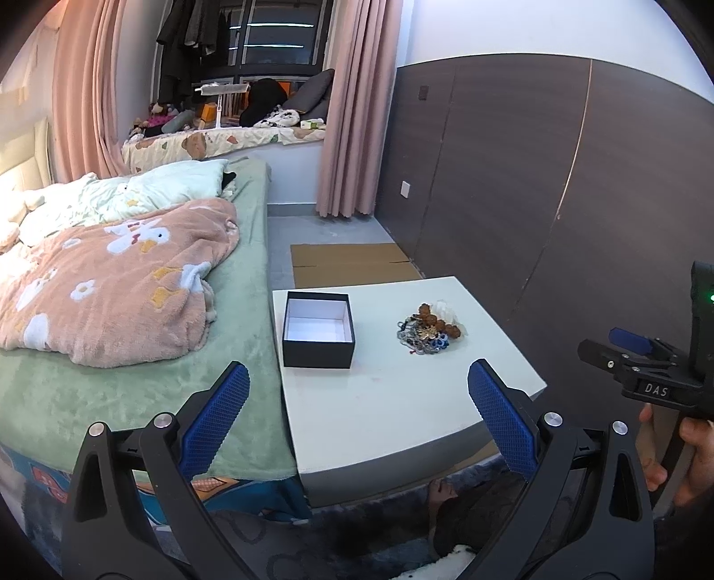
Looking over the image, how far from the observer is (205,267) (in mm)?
503

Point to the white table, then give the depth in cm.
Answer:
(393, 411), 36.4 cm

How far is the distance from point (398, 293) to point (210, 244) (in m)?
0.475

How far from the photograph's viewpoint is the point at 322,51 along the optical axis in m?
1.949

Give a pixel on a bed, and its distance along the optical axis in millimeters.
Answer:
(242,372), 105 millimeters

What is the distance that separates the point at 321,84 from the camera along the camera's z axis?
1.662 metres

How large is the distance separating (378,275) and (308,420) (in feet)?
3.868

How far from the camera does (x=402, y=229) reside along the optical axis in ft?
5.593

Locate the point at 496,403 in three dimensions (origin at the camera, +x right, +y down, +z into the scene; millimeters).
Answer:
(51, 43, 84)

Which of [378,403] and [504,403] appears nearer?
[504,403]

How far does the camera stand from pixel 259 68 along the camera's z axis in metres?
1.886

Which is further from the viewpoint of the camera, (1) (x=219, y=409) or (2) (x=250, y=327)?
(2) (x=250, y=327)

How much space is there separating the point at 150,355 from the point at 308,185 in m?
1.778

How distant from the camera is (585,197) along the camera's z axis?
0.559m

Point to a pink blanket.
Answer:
(112, 286)

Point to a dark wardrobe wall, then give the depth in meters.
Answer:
(558, 201), 0.659 meters

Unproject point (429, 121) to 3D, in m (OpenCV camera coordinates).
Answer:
(0.395, -0.900, 1.268)

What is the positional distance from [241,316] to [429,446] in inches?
15.46

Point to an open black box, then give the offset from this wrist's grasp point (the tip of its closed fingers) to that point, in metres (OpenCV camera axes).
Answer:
(318,330), offset (-0.068, 0.043, 0.345)

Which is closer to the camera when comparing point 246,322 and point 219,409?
point 219,409

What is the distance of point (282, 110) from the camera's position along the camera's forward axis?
5.837ft

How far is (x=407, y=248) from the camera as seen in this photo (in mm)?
1663
